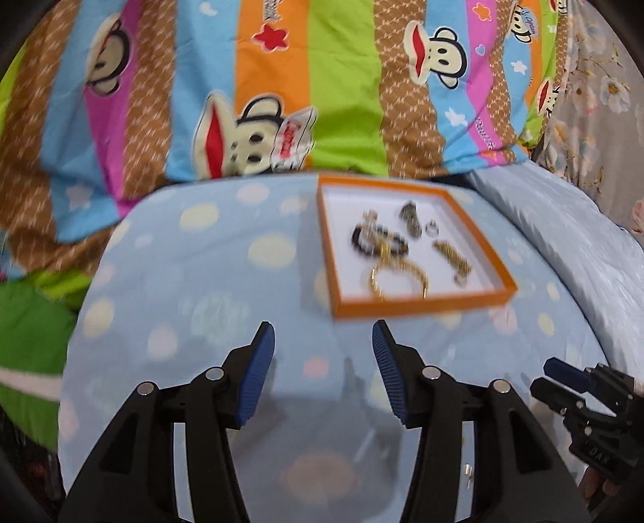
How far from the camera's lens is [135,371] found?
0.142 m

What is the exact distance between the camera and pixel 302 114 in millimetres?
369

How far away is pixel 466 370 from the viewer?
17.3cm

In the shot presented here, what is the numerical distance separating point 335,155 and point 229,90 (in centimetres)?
21.9

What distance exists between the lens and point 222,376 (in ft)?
0.237

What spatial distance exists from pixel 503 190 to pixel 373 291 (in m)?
0.405

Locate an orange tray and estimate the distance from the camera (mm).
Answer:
[423, 308], 203 mm

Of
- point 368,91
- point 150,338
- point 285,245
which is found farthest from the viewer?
point 368,91

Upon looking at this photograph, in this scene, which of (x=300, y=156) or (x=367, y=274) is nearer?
(x=367, y=274)

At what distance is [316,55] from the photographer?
34.3cm

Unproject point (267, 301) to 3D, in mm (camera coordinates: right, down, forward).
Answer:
(-47, 35, 209)

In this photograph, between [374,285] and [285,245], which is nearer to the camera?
[374,285]

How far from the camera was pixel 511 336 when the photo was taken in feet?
0.653

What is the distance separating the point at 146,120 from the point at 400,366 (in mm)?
519

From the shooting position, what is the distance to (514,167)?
541 mm

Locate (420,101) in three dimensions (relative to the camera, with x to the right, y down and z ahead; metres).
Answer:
(0.216, -0.349, 0.425)

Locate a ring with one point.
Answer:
[433,229]

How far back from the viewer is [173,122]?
321 mm

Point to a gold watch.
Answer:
(453, 262)

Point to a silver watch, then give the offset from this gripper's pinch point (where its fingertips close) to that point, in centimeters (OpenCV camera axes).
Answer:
(411,217), offset (12.0, -9.3, 18.2)

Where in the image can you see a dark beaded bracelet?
(378, 241)

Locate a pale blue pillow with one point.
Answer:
(564,241)

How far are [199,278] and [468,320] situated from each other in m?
0.267
